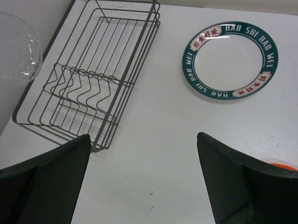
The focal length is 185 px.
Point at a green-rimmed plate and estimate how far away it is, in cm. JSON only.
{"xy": [230, 60], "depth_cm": 42.1}
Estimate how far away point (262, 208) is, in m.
0.064
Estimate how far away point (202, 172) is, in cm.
37.8
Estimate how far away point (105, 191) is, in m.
0.427
